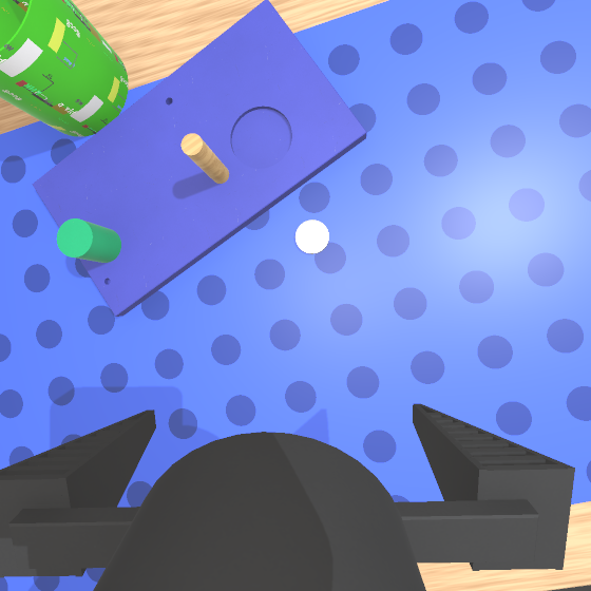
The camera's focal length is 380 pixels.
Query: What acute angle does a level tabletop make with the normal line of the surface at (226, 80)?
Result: 90°
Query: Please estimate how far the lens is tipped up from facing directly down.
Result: 7°
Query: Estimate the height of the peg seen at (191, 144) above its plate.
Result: 4.8 cm
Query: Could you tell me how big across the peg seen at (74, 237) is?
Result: 2.4 cm
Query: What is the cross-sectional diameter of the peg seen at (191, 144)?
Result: 1.2 cm
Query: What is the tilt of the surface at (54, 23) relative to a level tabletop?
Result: 90°
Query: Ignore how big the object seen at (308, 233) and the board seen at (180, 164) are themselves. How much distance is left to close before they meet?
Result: 2.1 cm
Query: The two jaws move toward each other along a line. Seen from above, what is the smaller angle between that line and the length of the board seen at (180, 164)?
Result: 33°
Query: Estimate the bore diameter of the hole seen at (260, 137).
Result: 4.1 cm
